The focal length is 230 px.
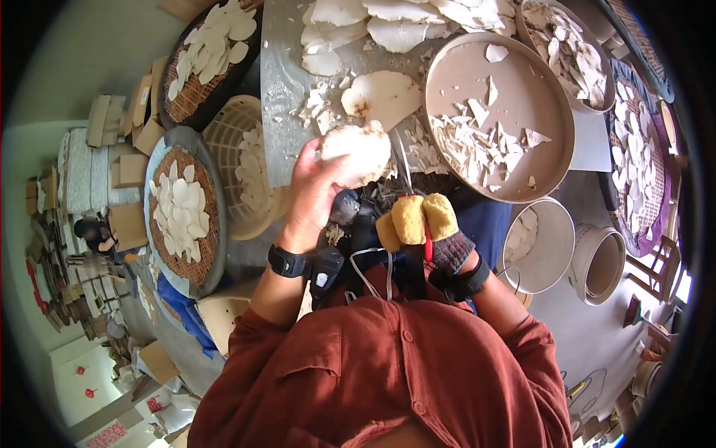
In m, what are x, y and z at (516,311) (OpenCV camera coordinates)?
(0.241, 0.129, 0.236)

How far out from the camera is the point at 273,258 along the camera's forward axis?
286 millimetres

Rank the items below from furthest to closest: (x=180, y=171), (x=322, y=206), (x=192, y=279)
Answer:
1. (x=192, y=279)
2. (x=180, y=171)
3. (x=322, y=206)

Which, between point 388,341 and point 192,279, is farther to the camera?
point 192,279

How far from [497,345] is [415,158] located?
0.315 meters

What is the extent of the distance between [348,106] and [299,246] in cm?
26.5

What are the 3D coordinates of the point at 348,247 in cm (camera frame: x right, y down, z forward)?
(0.9, 5.3, 43.6)

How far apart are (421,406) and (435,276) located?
0.218 m

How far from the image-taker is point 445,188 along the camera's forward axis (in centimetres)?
58.6

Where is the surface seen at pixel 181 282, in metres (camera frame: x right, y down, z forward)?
(-0.922, 0.355, 1.030)

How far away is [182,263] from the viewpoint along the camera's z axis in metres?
0.986

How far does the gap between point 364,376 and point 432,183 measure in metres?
0.530

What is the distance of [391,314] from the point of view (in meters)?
0.234

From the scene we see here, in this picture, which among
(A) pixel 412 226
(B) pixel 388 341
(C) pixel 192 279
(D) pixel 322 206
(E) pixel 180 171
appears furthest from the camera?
(C) pixel 192 279

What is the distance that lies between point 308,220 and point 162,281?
174.7 cm

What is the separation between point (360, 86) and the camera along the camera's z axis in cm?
36.4

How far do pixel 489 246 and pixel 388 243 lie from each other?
19.4 cm

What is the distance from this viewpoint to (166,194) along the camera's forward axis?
2.802 ft

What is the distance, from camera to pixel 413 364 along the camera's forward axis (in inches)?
6.88

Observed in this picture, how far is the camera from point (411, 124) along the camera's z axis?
36.7cm

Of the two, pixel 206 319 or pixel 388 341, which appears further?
pixel 206 319

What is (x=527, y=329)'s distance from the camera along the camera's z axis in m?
0.215
